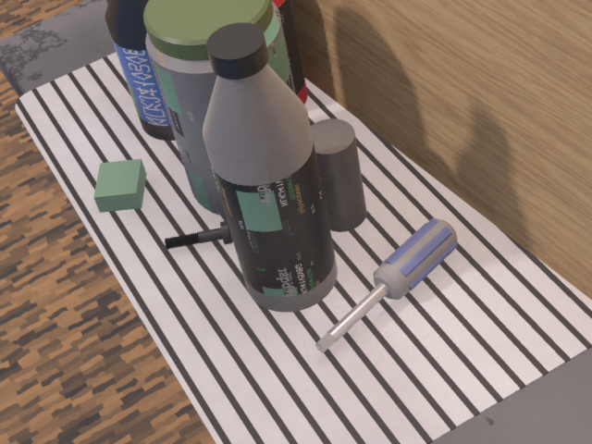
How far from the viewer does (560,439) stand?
22.39 inches

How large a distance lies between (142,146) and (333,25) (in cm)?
16.9

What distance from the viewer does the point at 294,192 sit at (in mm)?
586

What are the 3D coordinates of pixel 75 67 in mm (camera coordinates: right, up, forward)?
(-178, 125, 861)

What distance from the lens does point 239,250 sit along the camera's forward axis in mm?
631

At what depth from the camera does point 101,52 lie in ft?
2.856

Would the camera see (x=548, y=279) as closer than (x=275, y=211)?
No

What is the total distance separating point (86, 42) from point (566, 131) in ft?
1.525

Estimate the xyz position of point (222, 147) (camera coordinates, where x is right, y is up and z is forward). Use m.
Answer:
(-0.039, 0.039, 0.564)

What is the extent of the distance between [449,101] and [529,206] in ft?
0.261

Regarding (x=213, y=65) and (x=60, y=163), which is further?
(x=60, y=163)

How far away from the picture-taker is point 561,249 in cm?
62.5

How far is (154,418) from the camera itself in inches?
57.49

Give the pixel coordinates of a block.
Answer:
(120, 185)

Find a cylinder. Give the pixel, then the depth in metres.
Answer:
(339, 173), 0.655 metres

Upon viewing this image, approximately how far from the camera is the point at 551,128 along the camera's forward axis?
22.31 inches

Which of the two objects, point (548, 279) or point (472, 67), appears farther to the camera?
point (548, 279)

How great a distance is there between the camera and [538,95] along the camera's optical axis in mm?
561

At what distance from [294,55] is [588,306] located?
0.272 m
